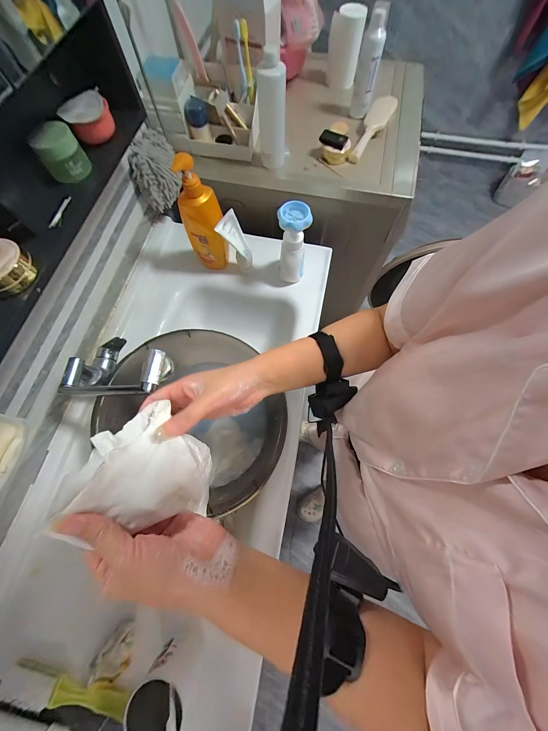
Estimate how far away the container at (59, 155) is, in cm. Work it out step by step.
Edges: (41, 125), (81, 181)
True span ≈ 10.4 cm
Apparent span = √((81 − 41)² + (181 − 125)²) = 69 px
Focal length ≈ 260 px
Depth = focal length × true span / apparent span = 260 × 10.4 / 69 = 39.2 cm
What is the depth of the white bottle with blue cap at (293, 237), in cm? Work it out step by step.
Edges: (292, 200), (296, 283)
True span ≈ 20.1 cm
Apparent span = √((296 − 292)² + (283 − 200)²) = 83 px
Depth = focal length × true span / apparent span = 260 × 20.1 / 83 = 63.0 cm
